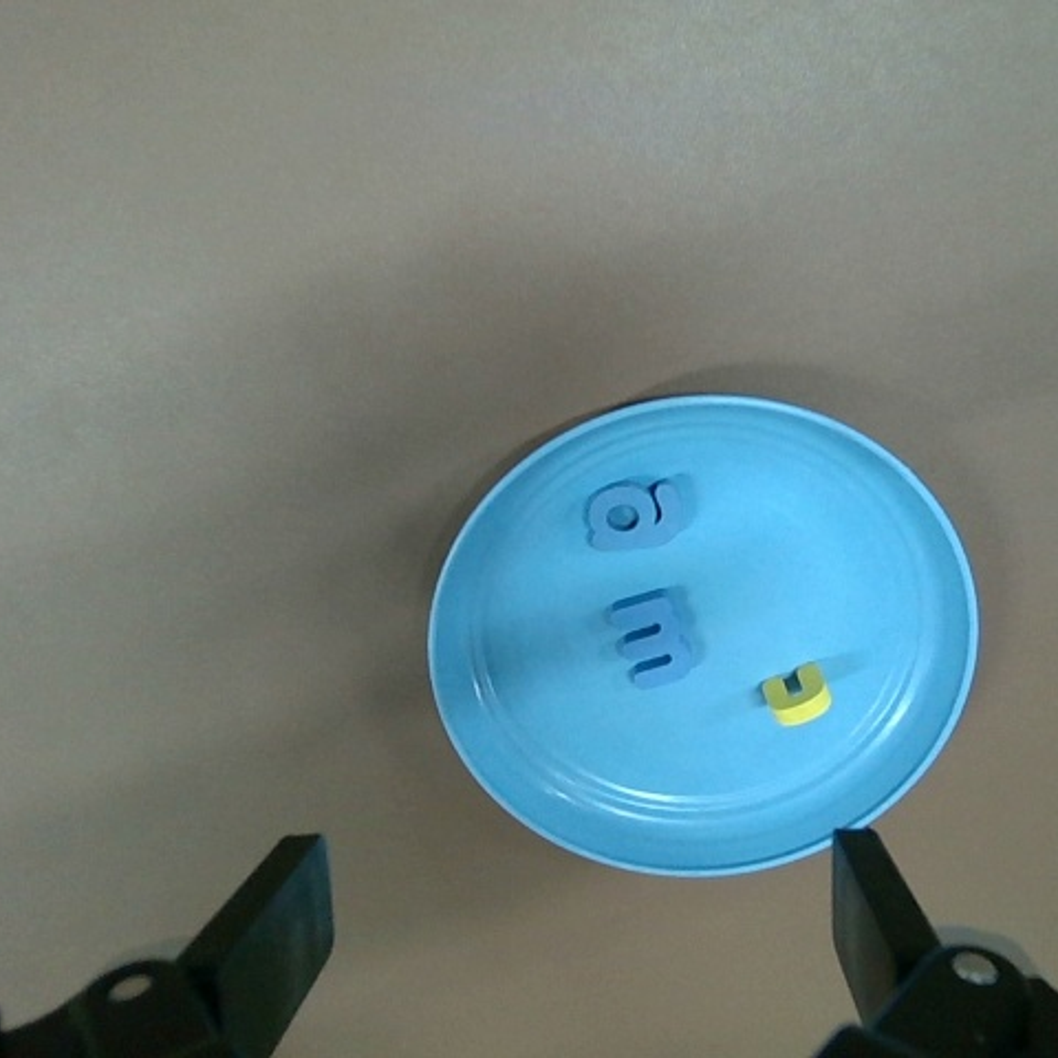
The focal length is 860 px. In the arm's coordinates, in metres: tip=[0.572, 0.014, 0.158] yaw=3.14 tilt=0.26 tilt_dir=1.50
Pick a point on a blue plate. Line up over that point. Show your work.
Blue plate: pixel (686, 549)
Spot straight below the gripper: (611, 543)
Offset right in the image ≈ 0.027 m
Offset up in the image ≈ -0.006 m
Image right, in the arm's axes = (cos(yaw), sin(yaw)) = (cos(3.14), sin(3.14)) = (-1.000, 0.002)
Image up, in the arm's axes = (-sin(yaw), cos(yaw)) = (-0.002, -1.000)
Move = offset right * image right + offset up * image up = 0.027 * (-1.000, 0.002) + (-0.006) * (-0.002, -1.000) = (-0.027, 0.006) m
Goal = tip + move = (0.572, 0.014) + (-0.027, 0.006) = (0.545, 0.020) m
Length of the move = sqrt((-0.027)^2 + 0.006^2) = 0.028 m
Lined up to begin with (within 0.02 m)? 0.028 >= 0.02, so no
